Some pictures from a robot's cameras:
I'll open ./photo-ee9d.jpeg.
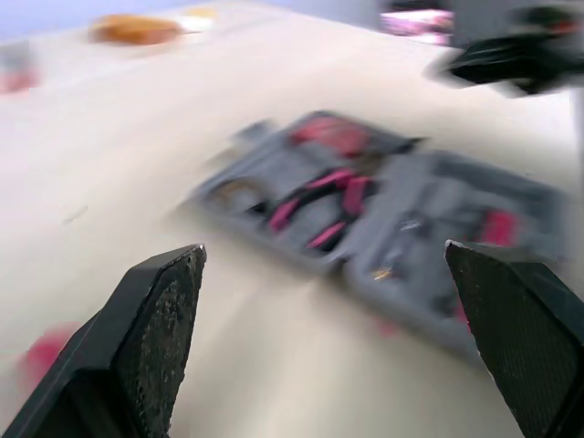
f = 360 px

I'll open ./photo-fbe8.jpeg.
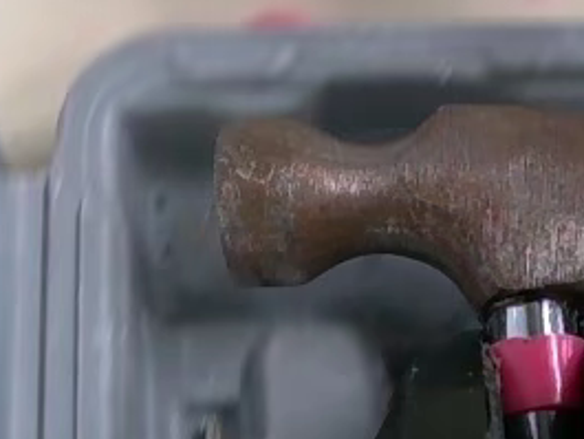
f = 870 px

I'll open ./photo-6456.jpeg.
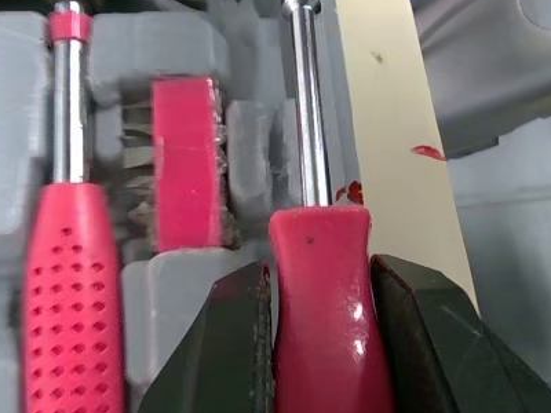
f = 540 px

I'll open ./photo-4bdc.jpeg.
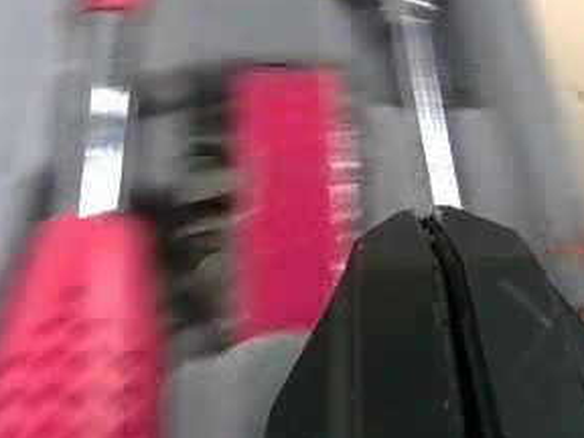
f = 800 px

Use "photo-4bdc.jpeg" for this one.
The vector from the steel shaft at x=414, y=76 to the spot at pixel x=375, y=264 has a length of 2.4 inches.
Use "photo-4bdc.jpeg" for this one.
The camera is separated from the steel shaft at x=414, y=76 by 5.2 inches.
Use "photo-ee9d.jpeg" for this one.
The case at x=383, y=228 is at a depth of 9.6 inches.
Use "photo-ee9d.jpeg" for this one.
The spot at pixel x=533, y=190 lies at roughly 11.5 inches from the camera.
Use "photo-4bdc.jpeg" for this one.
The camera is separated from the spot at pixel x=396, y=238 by 3.4 inches.
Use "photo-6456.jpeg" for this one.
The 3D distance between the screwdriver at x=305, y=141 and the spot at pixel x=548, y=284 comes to 31.8 inches.
